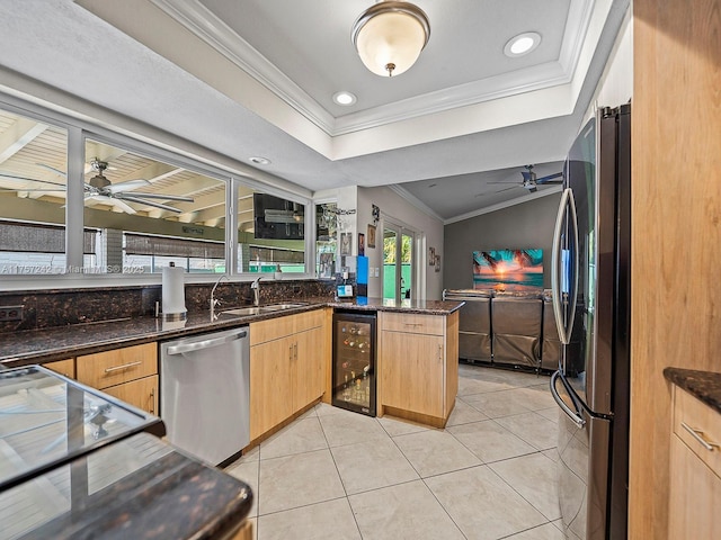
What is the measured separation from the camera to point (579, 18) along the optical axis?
164cm

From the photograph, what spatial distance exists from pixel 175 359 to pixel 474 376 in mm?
3176

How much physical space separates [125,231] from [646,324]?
286 centimetres

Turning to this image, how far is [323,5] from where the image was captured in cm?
161

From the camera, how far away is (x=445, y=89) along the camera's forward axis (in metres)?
2.32

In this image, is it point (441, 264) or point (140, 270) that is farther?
point (441, 264)

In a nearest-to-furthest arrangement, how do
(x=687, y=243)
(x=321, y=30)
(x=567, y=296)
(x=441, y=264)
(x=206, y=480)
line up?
(x=206, y=480)
(x=687, y=243)
(x=567, y=296)
(x=321, y=30)
(x=441, y=264)

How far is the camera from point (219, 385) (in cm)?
189

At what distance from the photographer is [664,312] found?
106cm

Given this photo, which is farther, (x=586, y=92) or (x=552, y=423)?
(x=552, y=423)

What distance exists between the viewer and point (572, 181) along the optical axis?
4.92ft

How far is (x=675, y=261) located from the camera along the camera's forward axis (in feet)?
3.43

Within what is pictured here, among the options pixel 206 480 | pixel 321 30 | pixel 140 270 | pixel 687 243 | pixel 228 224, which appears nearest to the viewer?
pixel 206 480

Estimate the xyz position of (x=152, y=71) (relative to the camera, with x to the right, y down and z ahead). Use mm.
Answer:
(-1054, -1008, 1592)

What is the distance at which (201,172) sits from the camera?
2654 millimetres

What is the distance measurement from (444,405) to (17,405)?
232 centimetres

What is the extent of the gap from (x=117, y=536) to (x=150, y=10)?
197 cm

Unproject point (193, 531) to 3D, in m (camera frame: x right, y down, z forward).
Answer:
(-0.19, 0.30, 0.36)

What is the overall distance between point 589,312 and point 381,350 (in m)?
1.65

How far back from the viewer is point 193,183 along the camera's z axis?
261 cm

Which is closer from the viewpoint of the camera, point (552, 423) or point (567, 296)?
point (567, 296)

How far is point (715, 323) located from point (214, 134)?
2803 mm

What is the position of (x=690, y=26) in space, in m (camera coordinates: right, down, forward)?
(1.08, -0.80, 1.03)
